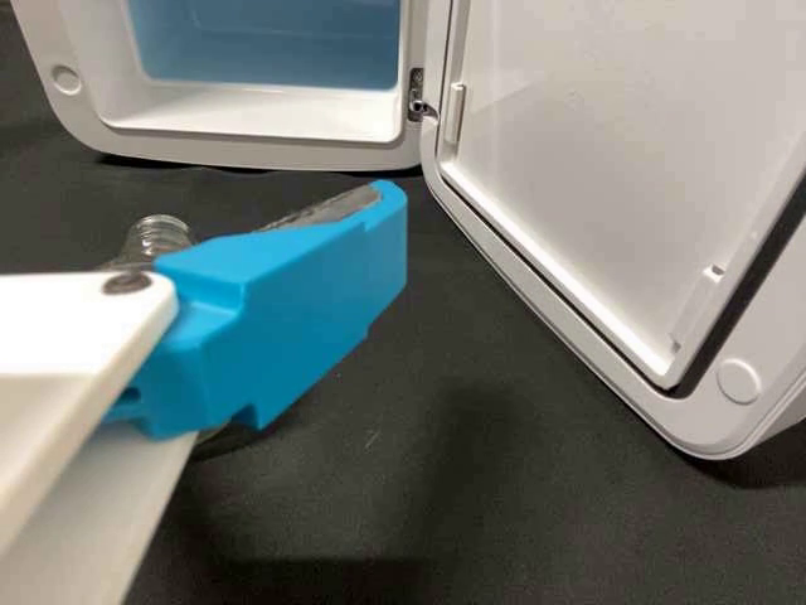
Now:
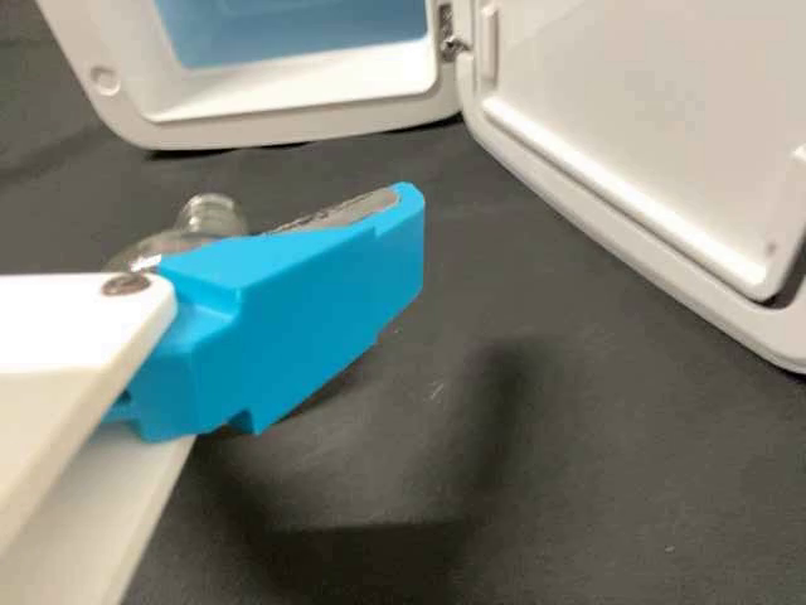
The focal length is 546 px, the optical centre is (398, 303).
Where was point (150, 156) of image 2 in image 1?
[101, 160]
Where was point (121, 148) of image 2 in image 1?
[71, 147]
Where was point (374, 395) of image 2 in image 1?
[313, 438]
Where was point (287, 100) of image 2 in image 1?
[253, 127]
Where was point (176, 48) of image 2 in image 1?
[144, 56]
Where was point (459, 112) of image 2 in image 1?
[419, 165]
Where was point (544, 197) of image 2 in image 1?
[488, 260]
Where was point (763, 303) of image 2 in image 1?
[666, 391]
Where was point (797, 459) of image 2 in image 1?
[683, 533]
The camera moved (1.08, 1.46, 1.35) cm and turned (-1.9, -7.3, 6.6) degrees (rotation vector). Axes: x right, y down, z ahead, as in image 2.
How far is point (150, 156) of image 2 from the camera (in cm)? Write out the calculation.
Same point in image 1: (101, 160)
Lens distortion: small
With the camera's turn undone = (101, 160) rotated by (1.9, 7.3, -6.6) degrees = (169, 179)
Parallax in y = 179 - 156 = 23 px
Pixels from centre = 179 - 303 = -124 px
Depth = (focal length × move down - pixels from centre × move ahead) / parallax = (546 × 1.46 - (-124) × 1.35) / 23 = (797.16 - (-167.4)) / 23 = 964.56 / 23 = 41.9 cm
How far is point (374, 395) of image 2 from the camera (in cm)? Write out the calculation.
Same point in image 1: (313, 438)
Lens distortion: small
With the camera's turn undone = (313, 438) rotated by (1.9, 7.3, -6.6) degrees = (398, 422)
Parallax in y = 422 - 395 = 27 px
Pixels from centre = 422 - 303 = 119 px
Depth = (focal length × move down - pixels from centre × move ahead) / parallax = (546 × 1.46 - 119 × 1.35) / 27 = (797.16 - 160.65) / 27 = 636.51 / 27 = 23.6 cm
